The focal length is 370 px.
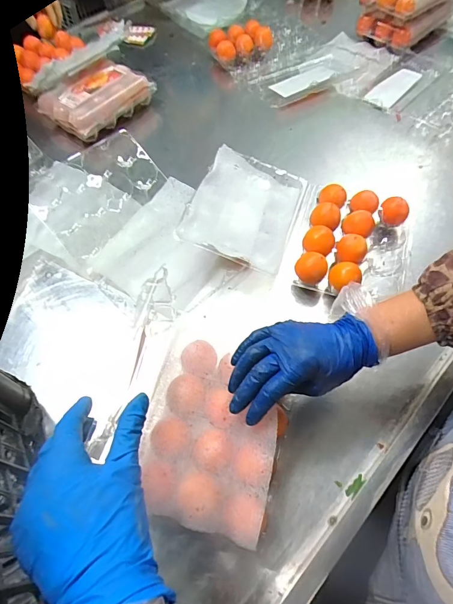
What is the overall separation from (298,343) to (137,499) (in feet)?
0.612

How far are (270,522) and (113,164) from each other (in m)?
0.524

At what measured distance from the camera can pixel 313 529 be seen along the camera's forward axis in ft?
1.224

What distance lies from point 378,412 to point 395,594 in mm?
174

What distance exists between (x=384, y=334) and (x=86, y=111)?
605mm

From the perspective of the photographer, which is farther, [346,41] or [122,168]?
[346,41]

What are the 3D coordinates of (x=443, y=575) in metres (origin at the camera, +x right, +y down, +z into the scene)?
(0.160, 0.203, 0.273)

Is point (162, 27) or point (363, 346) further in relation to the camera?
point (162, 27)

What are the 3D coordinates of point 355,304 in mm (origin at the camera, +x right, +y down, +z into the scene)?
(126, 3, 361)

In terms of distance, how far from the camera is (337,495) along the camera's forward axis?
0.387m

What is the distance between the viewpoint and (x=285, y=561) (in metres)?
0.359

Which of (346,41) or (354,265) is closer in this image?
(354,265)

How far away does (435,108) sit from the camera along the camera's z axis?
2.260 feet

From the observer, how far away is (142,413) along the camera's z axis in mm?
256

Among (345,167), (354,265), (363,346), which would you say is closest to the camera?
(363,346)

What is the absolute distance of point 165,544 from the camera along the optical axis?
1.219ft

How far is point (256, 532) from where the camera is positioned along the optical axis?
323 mm

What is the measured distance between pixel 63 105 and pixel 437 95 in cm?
69.2

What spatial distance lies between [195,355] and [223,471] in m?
0.119

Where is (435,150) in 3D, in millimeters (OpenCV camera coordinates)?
(370, -268, 650)

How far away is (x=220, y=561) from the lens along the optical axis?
0.362 meters

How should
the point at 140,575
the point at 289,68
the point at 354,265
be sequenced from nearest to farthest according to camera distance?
the point at 140,575, the point at 354,265, the point at 289,68

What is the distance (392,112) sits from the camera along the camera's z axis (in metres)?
0.701
